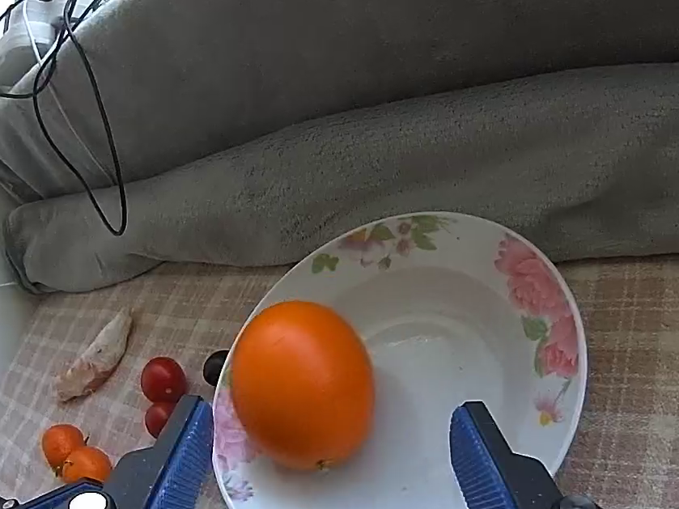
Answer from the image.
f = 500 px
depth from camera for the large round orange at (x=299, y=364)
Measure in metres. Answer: 0.198 m
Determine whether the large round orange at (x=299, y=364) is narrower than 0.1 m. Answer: yes
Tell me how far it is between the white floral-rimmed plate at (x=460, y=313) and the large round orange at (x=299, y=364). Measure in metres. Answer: 0.085 m
